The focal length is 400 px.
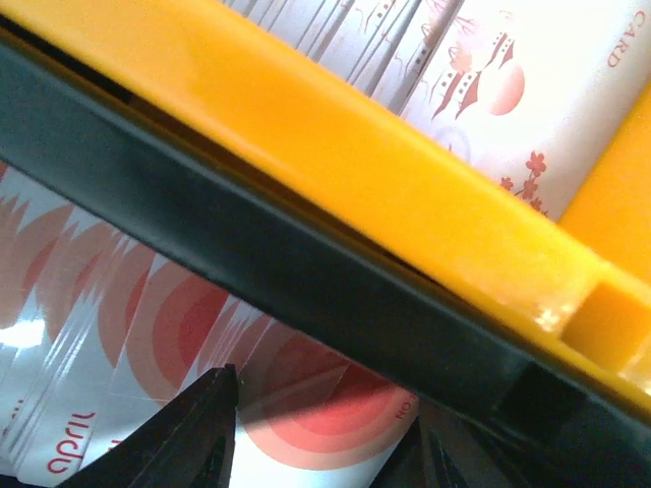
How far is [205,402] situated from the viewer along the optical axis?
76mm

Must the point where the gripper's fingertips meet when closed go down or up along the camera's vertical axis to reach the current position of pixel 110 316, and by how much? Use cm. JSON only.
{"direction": "up", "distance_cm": 1.9}

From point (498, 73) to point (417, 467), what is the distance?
3.73 inches

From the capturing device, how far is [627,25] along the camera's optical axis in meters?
0.086

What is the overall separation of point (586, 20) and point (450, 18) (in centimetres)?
3.0

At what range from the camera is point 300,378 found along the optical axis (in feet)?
0.317

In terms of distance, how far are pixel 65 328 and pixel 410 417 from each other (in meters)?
0.084

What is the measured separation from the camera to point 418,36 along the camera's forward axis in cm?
8.6

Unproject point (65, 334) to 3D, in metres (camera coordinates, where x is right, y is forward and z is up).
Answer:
(-0.058, 0.089, -0.020)

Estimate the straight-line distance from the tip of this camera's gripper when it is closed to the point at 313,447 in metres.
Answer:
0.018

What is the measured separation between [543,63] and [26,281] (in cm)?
12.3

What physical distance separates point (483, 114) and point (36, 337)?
4.42 inches

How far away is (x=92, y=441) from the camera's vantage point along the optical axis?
9.4cm

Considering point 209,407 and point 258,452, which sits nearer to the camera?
point 209,407

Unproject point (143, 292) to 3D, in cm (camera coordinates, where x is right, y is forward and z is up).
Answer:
(-4.0, 8.9, -1.0)

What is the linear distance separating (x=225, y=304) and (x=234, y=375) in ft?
0.056

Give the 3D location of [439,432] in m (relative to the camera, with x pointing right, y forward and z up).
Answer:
(0.024, 0.083, -0.039)

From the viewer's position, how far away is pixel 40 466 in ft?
0.307

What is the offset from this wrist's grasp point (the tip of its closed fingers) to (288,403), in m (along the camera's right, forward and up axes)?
(-0.010, 0.002, -0.004)

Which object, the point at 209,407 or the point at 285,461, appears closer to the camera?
the point at 209,407

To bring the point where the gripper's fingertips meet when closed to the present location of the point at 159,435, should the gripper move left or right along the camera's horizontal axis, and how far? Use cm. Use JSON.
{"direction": "left", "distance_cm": 2.7}

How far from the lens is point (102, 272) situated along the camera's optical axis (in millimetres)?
87

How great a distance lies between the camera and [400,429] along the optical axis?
0.101 metres

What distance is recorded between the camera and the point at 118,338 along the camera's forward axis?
3.56 inches
